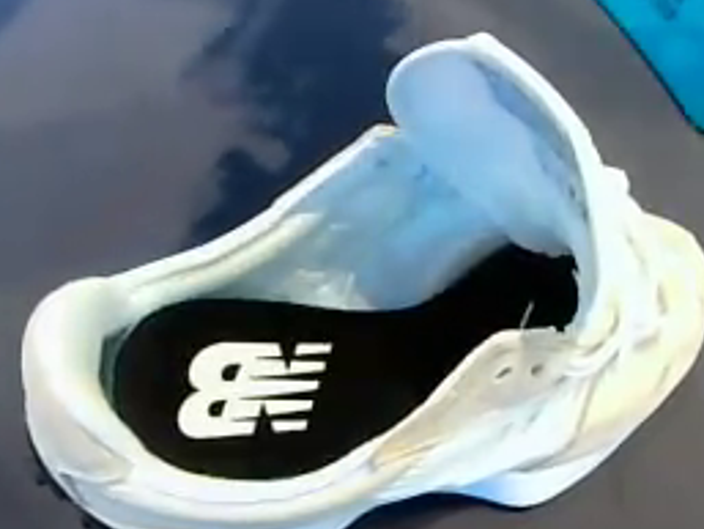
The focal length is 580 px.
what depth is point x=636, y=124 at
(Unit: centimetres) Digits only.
38
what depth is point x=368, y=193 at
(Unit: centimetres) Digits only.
18
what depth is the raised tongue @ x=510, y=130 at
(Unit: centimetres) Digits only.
14
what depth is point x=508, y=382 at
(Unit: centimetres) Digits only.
14
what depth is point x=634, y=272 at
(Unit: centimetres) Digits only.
18
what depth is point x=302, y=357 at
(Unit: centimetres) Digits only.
18
